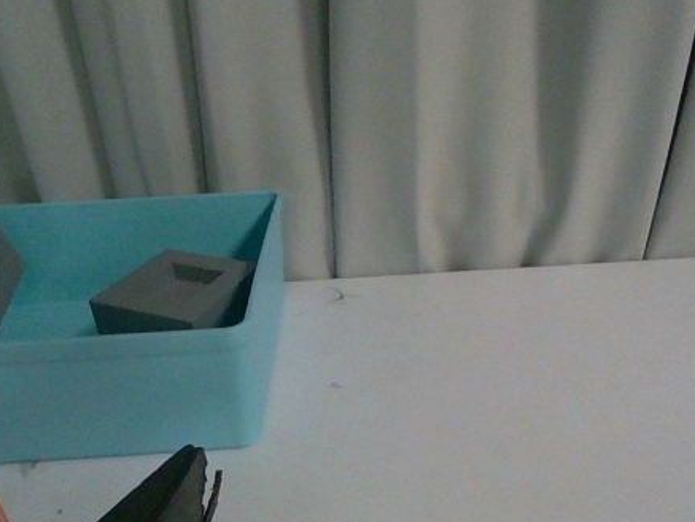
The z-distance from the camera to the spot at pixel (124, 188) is 60.3 cm.
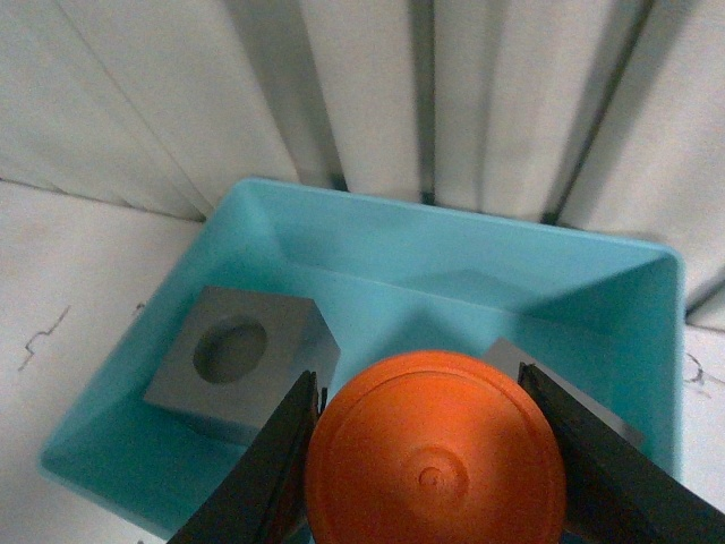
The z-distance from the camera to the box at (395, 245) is 35.9 cm.
